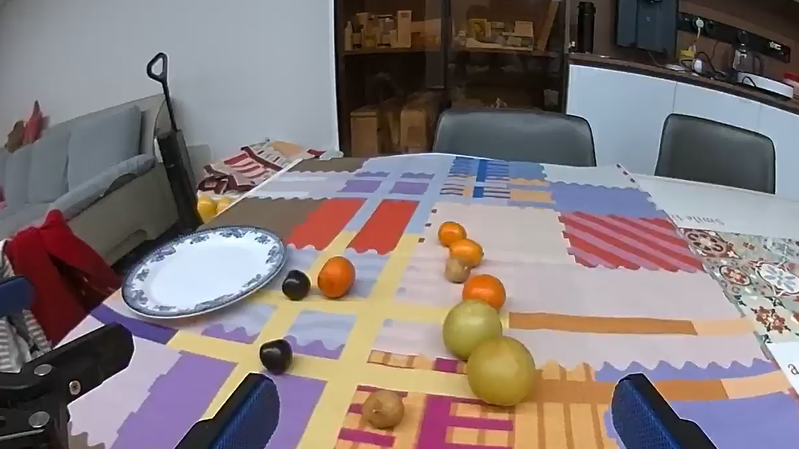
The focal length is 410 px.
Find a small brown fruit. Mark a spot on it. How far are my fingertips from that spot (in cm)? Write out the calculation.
Where the fingertips would meet: pixel (449, 368), depth ≈ 12.9 cm
Small brown fruit: pixel (382, 410), depth ≈ 25.4 cm
Ahead = object depth − fingertip depth = 25.4 − 12.9 = 12.5 cm
Right of the fingertips ≈ -4.3 cm
Down from the fingertips ≈ 6.5 cm
Total distance = √(ahead² + right² + down²) = √(12.5² + (-4.3)² + 6.5²) = 14.7 cm
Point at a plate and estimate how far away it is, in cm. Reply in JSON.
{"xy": [214, 267], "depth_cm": 44.2}
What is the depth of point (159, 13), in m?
1.53
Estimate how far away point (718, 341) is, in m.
0.33
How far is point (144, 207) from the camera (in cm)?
173.8
